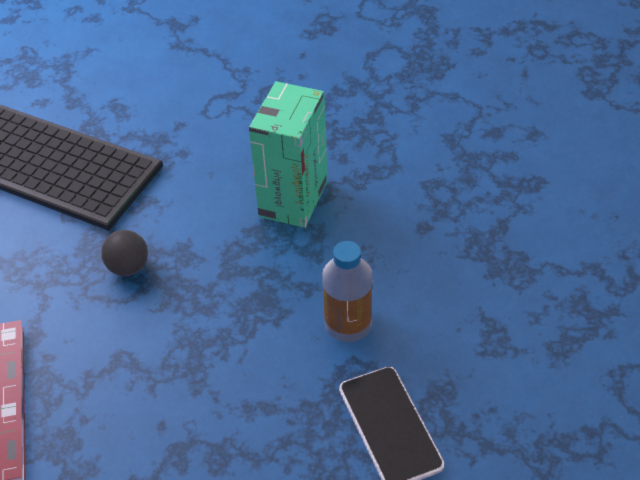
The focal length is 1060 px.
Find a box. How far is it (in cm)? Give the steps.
Location: (289, 153)
Edge pixels: (285, 83), (291, 224)
Span in the image = √((291 − 285)² + (224 − 83)²) = 141 px
Actual span ≈ 18.0 cm
Distance = focal length × actual span / span in the image = 1060 × 18.0 / 141 = 135.3 cm
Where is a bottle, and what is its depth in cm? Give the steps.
Location: (347, 294)
Edge pixels: (323, 291), (371, 291)
Span in the image = 371 − 323 = 48 px
Actual span ≈ 5.3 cm
Distance = focal length × actual span / span in the image = 1060 × 5.3 / 48 = 117.0 cm
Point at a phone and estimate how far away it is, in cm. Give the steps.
Location: (391, 426)
Edge pixels: (363, 440), (418, 413)
Span in the image = √((418 − 363)² + (440 − 413)²) = 61 px
Actual span ≈ 6.8 cm
Distance = focal length × actual span / span in the image = 1060 × 6.8 / 61 = 118.2 cm
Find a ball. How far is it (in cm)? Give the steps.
Location: (124, 252)
Edge pixels: (101, 253), (147, 253)
Span in the image = 147 − 101 = 46 px
Actual span ≈ 5.5 cm
Distance = focal length × actual span / span in the image = 1060 × 5.5 / 46 = 126.7 cm
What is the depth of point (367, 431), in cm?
114.2
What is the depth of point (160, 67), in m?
1.573
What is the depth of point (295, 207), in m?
1.328
